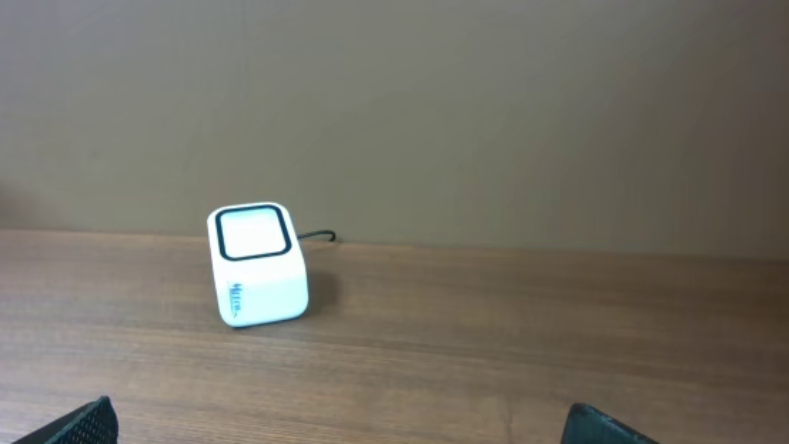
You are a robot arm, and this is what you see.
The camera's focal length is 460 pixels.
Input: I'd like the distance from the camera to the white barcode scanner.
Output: 18.2 in
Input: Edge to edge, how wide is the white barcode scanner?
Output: 3.5 in
